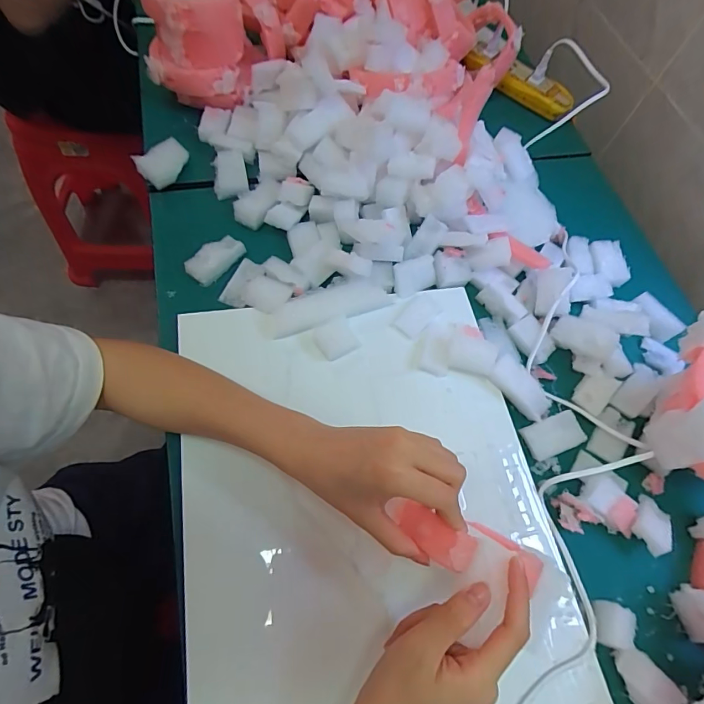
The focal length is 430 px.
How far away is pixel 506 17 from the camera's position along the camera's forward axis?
59.2 cm

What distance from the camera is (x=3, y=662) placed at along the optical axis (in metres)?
0.256

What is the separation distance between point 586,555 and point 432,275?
29.8cm

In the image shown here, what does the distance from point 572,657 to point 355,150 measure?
490 millimetres

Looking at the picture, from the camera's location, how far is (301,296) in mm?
418

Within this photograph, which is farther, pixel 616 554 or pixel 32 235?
pixel 32 235

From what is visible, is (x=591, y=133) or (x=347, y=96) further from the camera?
(x=591, y=133)

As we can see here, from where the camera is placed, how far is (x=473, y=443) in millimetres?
394

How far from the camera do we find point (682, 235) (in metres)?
0.645

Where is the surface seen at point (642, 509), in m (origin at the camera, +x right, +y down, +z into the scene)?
(0.253, 0.137, 0.374)

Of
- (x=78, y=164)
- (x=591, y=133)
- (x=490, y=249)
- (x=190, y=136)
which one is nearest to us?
(x=490, y=249)

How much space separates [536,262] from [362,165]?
0.214m

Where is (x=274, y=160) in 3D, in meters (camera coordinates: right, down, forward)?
(-0.088, -0.218, 0.489)

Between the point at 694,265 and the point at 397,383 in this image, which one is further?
the point at 694,265

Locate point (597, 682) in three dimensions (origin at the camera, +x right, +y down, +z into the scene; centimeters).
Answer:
(18.3, 24.6, 32.1)

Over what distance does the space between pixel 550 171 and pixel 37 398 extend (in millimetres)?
660

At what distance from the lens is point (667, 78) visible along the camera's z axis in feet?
2.083

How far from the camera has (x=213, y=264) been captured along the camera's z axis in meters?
0.440

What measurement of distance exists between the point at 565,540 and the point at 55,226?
125.8cm

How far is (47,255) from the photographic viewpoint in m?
1.250

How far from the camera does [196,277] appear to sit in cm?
43.8

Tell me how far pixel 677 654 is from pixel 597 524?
0.346 feet

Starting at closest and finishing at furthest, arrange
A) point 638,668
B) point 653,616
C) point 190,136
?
1. point 638,668
2. point 653,616
3. point 190,136
